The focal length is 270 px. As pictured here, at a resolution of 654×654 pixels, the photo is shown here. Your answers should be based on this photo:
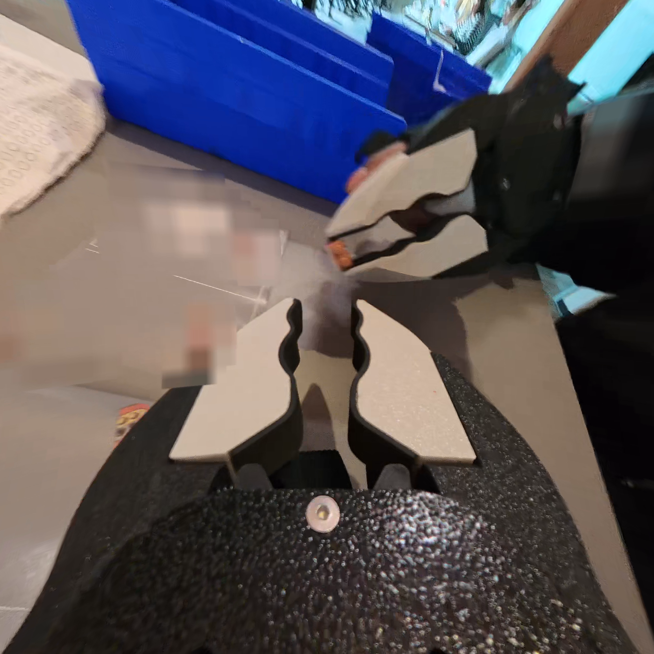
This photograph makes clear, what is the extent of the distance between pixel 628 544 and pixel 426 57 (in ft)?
2.808

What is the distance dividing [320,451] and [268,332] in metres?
0.100

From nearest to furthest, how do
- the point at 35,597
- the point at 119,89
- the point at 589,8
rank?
the point at 35,597 → the point at 119,89 → the point at 589,8

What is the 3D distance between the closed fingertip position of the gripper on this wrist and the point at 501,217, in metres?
0.122

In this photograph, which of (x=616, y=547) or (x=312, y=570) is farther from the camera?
(x=616, y=547)

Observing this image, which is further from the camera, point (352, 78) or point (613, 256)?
point (352, 78)

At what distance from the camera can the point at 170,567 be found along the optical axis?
4.2 centimetres

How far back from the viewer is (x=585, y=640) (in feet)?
0.121

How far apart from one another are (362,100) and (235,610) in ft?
0.999

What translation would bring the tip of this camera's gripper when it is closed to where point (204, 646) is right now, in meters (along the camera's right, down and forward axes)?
(-0.015, 0.053, -0.107)

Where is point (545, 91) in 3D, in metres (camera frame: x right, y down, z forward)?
(0.116, -0.125, 0.146)

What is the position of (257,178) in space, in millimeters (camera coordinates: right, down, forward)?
(-75, -161, 299)

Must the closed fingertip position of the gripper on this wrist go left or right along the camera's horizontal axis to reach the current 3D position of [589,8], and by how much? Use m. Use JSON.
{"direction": "right", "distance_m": 0.990}

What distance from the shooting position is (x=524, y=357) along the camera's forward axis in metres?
0.287

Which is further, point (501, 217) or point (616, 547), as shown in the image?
point (616, 547)

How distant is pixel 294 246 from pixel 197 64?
0.162 meters

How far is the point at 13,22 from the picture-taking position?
291mm

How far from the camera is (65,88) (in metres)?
0.238

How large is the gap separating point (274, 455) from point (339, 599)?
0.113 ft

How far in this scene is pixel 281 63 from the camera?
21.8cm

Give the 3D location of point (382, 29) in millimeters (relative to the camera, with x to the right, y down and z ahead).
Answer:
(136, -729, 672)

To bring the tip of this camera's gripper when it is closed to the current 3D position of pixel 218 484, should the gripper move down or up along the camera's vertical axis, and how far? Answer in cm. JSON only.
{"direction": "down", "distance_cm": 4.6}

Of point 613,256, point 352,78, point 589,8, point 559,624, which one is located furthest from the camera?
point 589,8

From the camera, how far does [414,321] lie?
260 millimetres

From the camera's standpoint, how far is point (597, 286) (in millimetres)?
354

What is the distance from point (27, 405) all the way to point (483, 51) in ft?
14.236

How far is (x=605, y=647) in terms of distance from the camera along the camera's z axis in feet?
0.127
